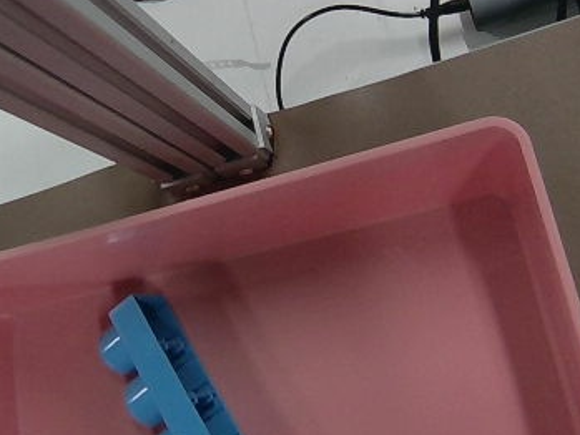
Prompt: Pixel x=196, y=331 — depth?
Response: 43.6 centimetres

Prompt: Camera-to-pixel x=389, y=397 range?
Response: 40.0 centimetres

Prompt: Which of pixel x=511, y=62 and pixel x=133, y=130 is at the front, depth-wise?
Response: Pixel x=133, y=130

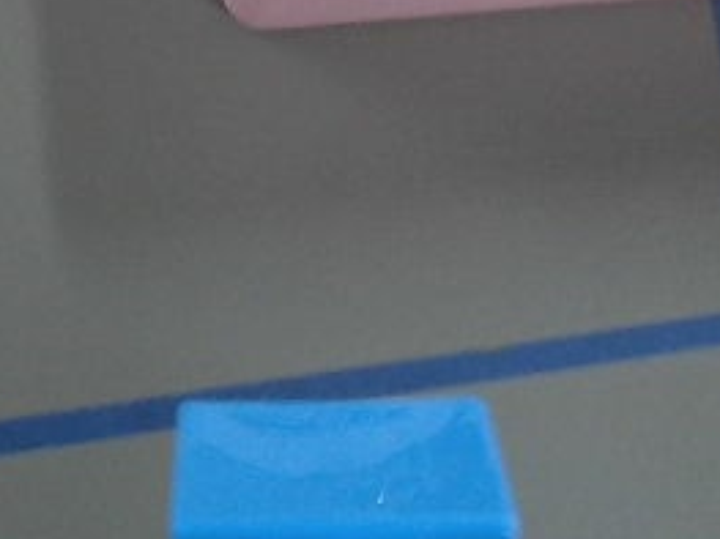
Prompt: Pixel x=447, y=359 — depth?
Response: 39.2 centimetres

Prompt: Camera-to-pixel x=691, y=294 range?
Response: 41.0 centimetres

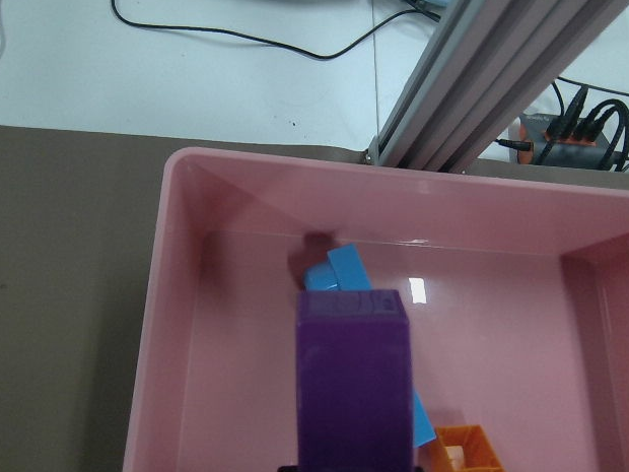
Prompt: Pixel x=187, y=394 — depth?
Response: 29.6 centimetres

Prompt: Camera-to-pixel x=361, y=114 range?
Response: 50.8 centimetres

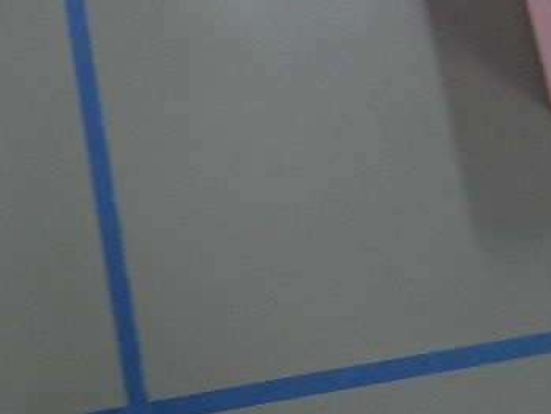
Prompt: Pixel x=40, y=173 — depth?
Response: 33.8 centimetres

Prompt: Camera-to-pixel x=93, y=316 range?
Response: 33.1 centimetres

